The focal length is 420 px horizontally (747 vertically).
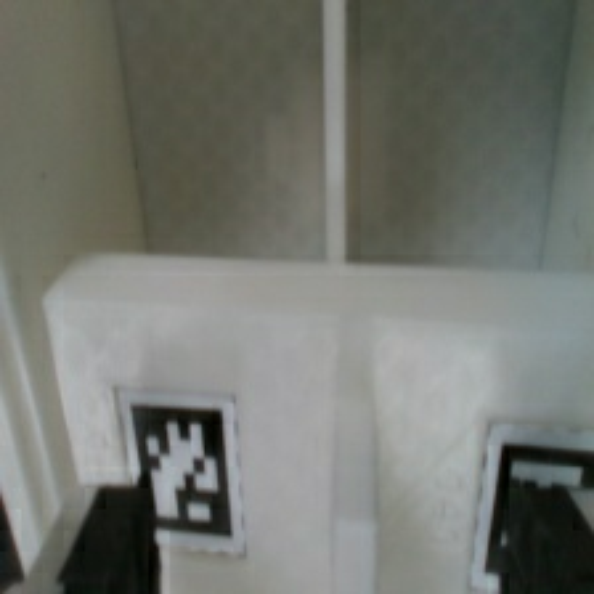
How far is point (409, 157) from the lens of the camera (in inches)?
4.79

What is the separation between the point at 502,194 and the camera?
0.122 meters

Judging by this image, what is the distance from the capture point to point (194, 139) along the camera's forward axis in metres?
0.126

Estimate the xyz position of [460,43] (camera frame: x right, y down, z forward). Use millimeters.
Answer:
(42, -37, 112)

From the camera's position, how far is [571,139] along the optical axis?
0.367 ft

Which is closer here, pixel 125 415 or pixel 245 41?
pixel 125 415

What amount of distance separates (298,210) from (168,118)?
4.2 cm

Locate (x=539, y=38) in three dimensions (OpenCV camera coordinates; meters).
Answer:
(0.062, -0.037, 0.110)

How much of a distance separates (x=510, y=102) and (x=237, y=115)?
76 mm

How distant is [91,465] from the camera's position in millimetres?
81

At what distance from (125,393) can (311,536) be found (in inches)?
1.64

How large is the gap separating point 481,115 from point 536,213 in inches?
0.96

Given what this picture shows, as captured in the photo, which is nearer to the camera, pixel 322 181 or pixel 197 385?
pixel 197 385

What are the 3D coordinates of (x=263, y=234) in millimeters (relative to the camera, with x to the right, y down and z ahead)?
(-12, -10, 132)

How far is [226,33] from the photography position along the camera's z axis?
0.117 meters

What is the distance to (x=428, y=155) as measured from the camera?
0.121 m

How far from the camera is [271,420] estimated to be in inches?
3.18

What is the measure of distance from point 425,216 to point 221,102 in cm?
6.4

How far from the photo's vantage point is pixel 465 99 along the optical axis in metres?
0.116

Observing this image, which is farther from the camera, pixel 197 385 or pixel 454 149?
pixel 454 149

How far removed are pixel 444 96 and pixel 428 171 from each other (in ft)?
0.041
